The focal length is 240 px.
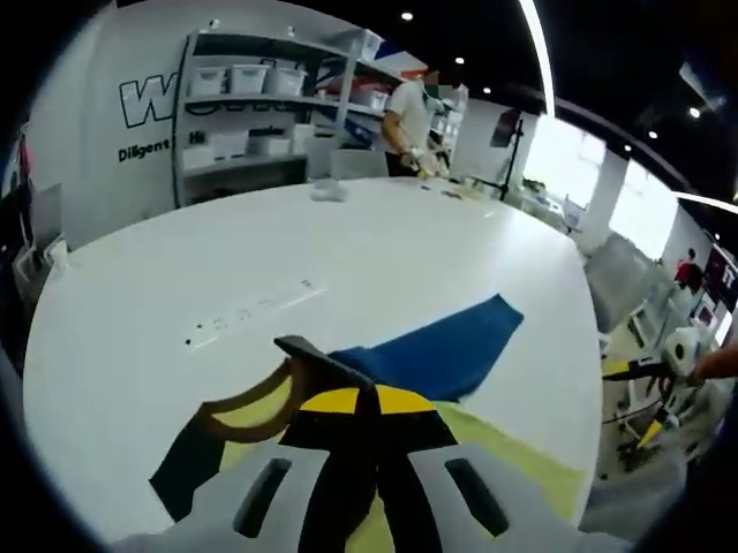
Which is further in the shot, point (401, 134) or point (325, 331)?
point (401, 134)

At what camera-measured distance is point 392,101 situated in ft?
4.16

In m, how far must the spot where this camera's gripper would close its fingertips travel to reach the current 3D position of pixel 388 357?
0.20

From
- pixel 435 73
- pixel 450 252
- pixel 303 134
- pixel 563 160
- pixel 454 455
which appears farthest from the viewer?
pixel 563 160

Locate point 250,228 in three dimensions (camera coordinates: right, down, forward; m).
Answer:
(-0.313, -0.120, 0.560)

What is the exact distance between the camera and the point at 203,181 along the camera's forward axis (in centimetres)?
175.8

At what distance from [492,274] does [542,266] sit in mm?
312

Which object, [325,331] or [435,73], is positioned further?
[435,73]

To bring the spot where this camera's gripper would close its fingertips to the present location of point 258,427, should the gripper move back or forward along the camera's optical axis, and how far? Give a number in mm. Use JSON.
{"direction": "forward", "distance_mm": 74}

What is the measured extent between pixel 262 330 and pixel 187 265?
252mm

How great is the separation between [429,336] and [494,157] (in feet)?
16.61

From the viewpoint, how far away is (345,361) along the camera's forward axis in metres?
0.29

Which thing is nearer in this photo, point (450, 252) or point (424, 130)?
point (450, 252)

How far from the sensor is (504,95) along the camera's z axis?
3.79 metres

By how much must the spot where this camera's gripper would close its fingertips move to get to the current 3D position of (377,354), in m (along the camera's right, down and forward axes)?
(0.007, 0.055, 0.195)

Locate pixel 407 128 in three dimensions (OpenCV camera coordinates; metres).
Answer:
(0.216, -0.949, 1.364)

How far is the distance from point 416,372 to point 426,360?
1.13 inches

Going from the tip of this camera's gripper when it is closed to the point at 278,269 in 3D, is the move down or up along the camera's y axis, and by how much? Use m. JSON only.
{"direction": "up", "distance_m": 0.063}

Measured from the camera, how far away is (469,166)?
447.8cm

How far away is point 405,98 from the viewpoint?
4.074 ft

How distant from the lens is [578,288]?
25.11 inches

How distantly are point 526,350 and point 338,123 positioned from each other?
94.22 inches

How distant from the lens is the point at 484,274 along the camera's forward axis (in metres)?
0.57

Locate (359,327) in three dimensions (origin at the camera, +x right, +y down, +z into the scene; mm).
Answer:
(-22, 77, 359)

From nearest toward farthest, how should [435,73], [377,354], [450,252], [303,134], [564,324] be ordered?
[377,354] < [564,324] < [450,252] < [435,73] < [303,134]

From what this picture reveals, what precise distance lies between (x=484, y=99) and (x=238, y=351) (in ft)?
20.18

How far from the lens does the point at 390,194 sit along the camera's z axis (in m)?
1.04
